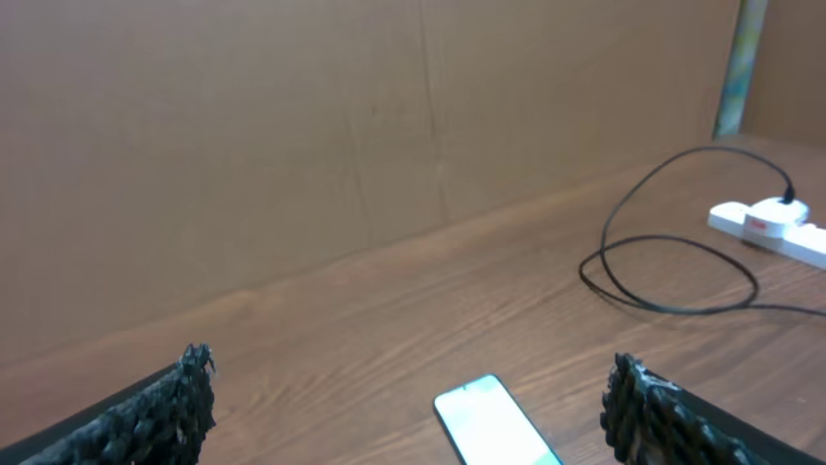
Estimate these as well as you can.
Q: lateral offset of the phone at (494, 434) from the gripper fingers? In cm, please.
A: right: 7.7
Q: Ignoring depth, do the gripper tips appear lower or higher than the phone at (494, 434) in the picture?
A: higher
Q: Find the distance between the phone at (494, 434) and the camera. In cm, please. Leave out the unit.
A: 39.4
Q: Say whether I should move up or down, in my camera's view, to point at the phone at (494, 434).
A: down
